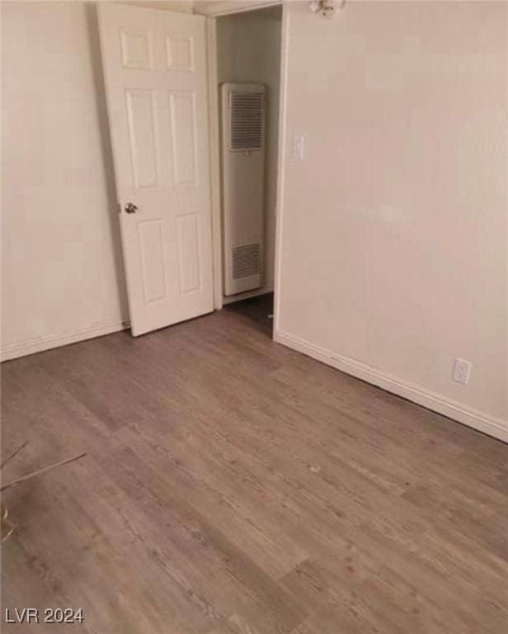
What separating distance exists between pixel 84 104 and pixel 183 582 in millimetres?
2667

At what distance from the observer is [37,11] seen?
2598 millimetres

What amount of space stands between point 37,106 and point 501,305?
106 inches

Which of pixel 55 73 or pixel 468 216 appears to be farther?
pixel 55 73

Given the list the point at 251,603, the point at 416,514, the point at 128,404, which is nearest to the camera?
the point at 251,603

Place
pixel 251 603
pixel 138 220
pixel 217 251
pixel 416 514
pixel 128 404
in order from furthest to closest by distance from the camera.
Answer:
pixel 217 251, pixel 138 220, pixel 128 404, pixel 416 514, pixel 251 603

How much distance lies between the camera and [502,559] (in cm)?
171

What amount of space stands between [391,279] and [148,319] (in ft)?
5.62

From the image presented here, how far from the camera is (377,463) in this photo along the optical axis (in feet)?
7.16

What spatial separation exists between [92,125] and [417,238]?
2077 millimetres

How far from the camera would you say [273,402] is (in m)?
2.64

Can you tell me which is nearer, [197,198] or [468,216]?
[468,216]

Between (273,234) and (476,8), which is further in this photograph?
(273,234)

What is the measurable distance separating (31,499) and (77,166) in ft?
6.52

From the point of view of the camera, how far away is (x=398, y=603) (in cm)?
155

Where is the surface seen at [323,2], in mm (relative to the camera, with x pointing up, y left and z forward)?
(1572, -349, 2387)

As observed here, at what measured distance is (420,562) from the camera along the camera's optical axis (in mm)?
1694

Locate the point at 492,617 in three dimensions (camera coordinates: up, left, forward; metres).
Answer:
(-0.95, -0.76, 1.51)

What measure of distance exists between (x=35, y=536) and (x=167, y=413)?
2.86ft

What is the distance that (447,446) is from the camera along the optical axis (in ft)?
7.56

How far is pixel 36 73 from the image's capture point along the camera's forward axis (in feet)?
8.79

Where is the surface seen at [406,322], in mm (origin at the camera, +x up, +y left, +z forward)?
(-29, -828, 2578)

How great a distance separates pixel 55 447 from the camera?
228 cm
